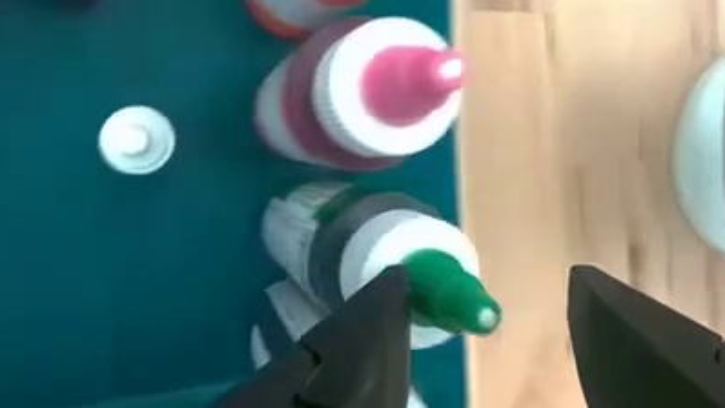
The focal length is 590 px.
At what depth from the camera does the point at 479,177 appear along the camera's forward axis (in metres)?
0.232

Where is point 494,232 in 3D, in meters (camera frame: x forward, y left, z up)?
(0.236, -0.054, -0.011)

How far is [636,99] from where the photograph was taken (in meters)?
0.250

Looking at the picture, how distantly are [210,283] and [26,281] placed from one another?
5.4cm

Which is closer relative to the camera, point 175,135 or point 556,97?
point 175,135

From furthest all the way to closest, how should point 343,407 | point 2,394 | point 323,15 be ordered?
1. point 2,394
2. point 323,15
3. point 343,407

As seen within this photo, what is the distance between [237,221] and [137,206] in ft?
0.103

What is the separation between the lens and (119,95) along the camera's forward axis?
7.72 inches

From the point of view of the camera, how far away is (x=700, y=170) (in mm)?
252

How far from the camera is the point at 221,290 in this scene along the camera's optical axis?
0.690ft

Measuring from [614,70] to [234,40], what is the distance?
0.158 m

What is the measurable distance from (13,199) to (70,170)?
0.018 m

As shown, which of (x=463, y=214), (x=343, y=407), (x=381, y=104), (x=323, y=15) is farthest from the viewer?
(x=463, y=214)

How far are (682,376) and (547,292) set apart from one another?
7.38 inches

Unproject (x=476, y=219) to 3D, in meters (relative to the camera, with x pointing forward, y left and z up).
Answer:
(0.233, -0.046, -0.006)

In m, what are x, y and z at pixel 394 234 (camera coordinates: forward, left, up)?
(0.122, -0.007, -0.006)

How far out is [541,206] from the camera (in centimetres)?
24.1

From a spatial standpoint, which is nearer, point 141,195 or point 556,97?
point 141,195

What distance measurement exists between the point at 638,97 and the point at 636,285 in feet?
0.279

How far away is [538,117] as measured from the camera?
237 millimetres

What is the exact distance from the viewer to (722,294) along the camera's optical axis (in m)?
0.273

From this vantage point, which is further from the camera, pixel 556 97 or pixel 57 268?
pixel 556 97

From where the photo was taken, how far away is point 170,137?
17.1 cm
